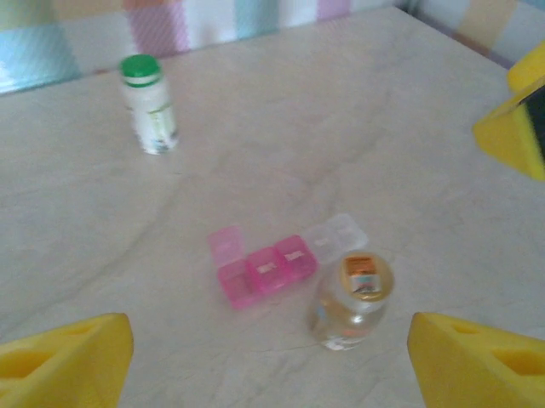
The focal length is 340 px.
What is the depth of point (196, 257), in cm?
32.6
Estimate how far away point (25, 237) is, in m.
0.330
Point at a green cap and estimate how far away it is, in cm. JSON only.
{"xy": [140, 66], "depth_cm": 33.7}
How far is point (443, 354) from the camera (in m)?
0.076
